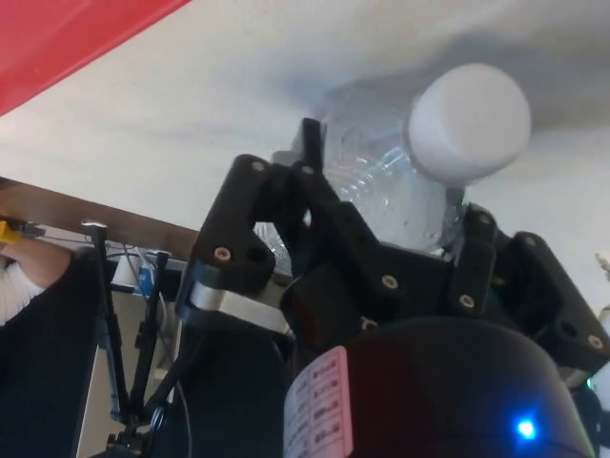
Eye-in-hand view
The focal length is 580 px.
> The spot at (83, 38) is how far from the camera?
19.7 cm.
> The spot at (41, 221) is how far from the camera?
104.1 cm.
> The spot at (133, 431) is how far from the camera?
101.4 cm.
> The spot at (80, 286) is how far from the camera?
174.6 cm.
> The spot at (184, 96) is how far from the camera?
26.0 cm.
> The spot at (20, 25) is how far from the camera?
21.2 cm.
